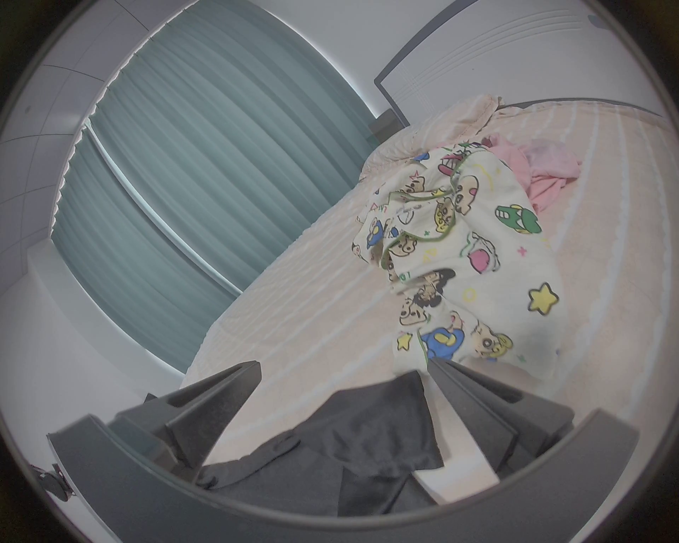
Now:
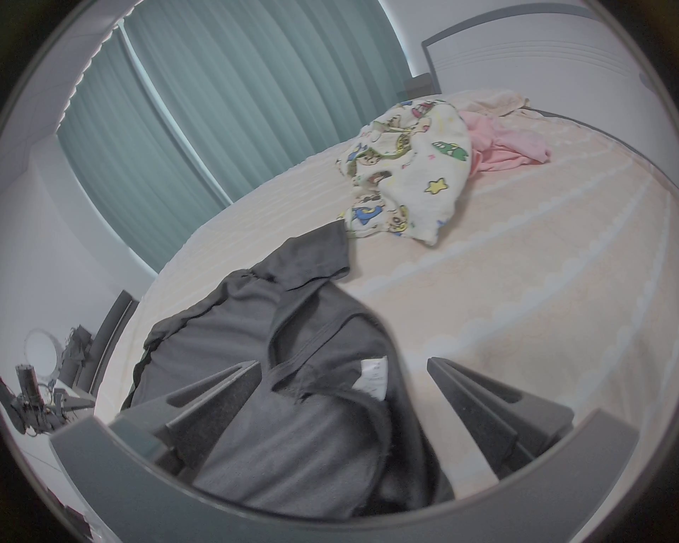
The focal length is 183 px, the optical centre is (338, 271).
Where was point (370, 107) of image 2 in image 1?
[346, 161]
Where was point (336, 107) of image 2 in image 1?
[315, 172]
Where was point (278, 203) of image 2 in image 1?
[294, 301]
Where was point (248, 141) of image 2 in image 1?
[240, 227]
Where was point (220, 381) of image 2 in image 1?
on the gripper
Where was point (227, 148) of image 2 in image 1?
[222, 238]
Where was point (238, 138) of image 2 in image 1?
[230, 226]
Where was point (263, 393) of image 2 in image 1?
out of view
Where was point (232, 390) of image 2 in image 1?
on the gripper
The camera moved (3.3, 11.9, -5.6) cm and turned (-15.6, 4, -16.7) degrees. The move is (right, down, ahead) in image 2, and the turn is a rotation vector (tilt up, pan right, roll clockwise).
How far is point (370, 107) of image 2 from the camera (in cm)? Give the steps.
Match in image 1: (346, 161)
Lens distortion: too large to triangulate
Estimated depth ≈ 108.6 cm
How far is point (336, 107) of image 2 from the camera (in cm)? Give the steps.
Match in image 1: (315, 172)
Lens distortion: too large to triangulate
Estimated depth ≈ 105.9 cm
